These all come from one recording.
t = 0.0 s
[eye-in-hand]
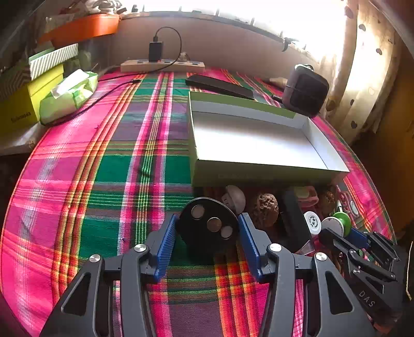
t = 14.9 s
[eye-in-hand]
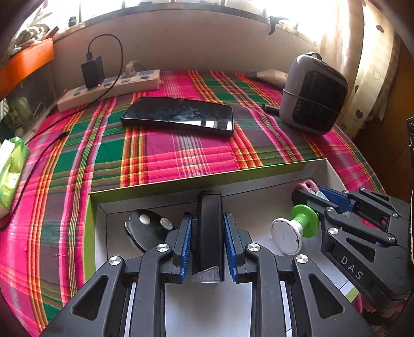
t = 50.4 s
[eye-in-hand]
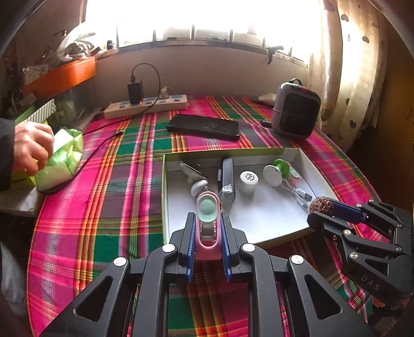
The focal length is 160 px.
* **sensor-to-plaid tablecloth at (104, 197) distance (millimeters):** 202
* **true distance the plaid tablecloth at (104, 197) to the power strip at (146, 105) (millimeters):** 300
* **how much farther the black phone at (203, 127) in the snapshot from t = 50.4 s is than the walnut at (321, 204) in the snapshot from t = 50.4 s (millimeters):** 201
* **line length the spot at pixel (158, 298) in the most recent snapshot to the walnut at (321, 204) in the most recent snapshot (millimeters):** 160
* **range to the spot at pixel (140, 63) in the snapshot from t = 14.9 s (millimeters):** 298
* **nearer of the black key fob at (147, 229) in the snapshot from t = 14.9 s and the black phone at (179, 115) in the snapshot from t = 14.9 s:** black key fob
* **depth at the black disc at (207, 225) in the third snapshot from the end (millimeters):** 111
